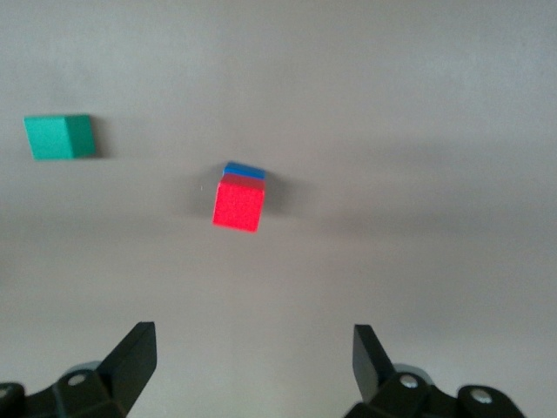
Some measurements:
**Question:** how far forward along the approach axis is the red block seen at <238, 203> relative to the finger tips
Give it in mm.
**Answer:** 203 millimeters.

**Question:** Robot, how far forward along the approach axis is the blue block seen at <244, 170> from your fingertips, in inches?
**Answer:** 10.4 inches.

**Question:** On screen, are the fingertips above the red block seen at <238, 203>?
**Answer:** No.

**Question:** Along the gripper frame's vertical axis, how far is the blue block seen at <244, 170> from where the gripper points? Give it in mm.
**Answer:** 79 millimeters up.

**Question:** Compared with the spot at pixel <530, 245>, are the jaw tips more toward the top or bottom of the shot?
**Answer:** Bottom.

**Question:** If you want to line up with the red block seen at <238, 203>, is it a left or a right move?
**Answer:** Left.

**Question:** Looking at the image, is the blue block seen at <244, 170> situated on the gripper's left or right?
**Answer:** Left.

